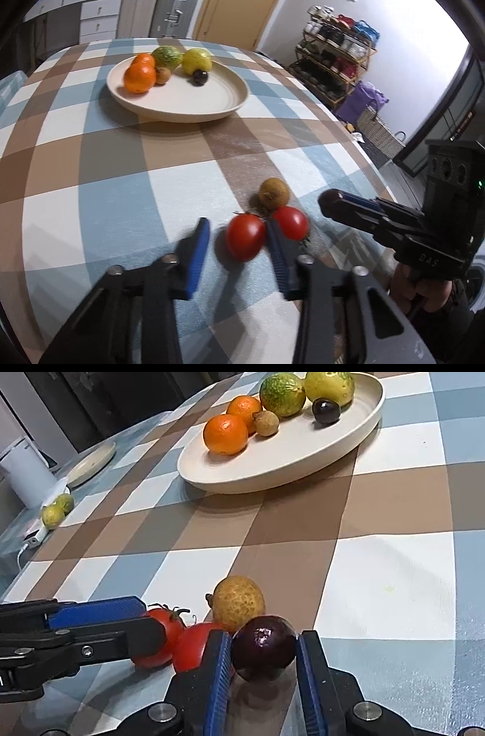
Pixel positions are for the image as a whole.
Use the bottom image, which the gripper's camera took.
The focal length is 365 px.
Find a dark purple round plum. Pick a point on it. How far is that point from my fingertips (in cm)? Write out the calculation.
Where the fingertips would meet: pixel (264, 654), depth ≈ 12.9 cm
Dark purple round plum: pixel (264, 647), depth ≈ 12.1 cm
Forward = object depth - fingertip depth = 12.1 - 12.9 = -0.8 cm
Right of the fingertips ≈ 0.0 cm
Down from the fingertips ≈ -0.5 cm
Total distance = √(forward² + right² + down²) = √((-0.8)² + 0.0² + (-0.5)²) = 0.9 cm
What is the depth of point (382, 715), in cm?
7.7
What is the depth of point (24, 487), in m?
0.963
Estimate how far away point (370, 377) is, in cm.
28.7
